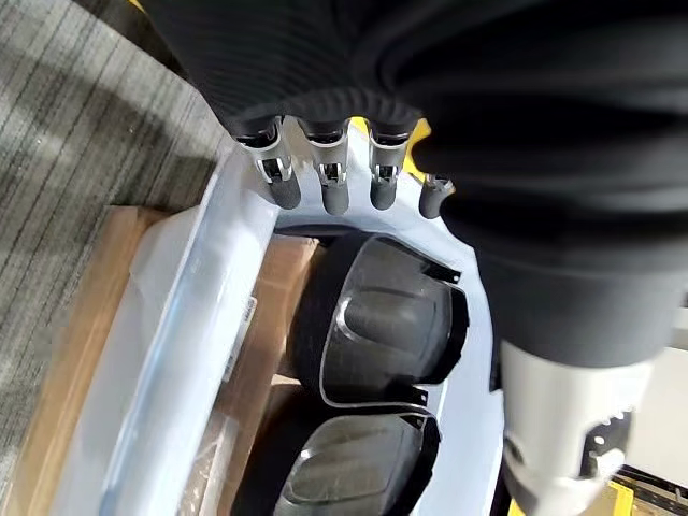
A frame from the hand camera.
> I want the depth gap: how far behind the spot at (218, 169) is the spot at (387, 463)?
180 mm
> Tell me if the spot at (63, 192) is farther away than the spot at (658, 281). Yes or no?
Yes
> What's the 3D distance the spot at (387, 463) to the spot at (218, 169)?
307 mm
